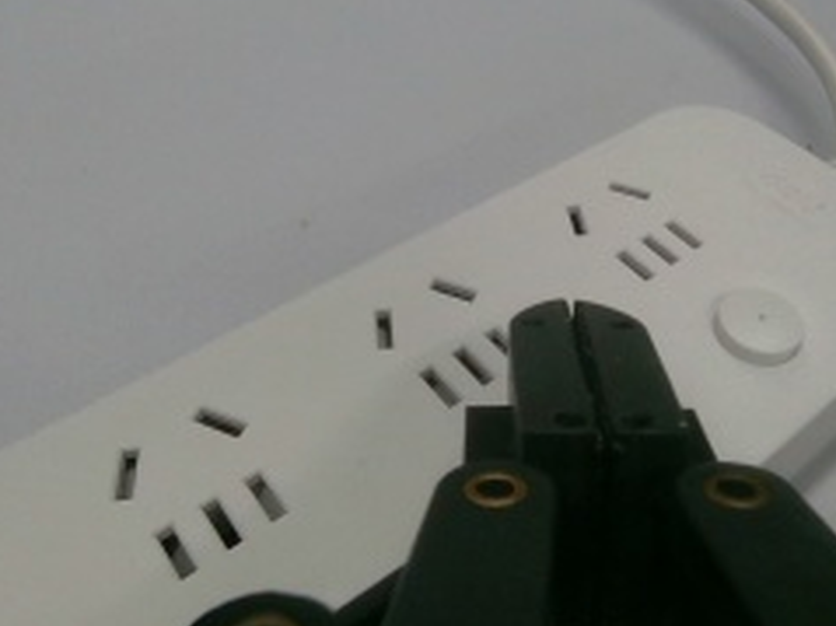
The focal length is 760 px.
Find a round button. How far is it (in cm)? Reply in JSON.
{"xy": [757, 319], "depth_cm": 12.2}
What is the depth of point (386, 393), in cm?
11.2
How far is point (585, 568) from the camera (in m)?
0.08
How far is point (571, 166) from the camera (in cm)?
14.6
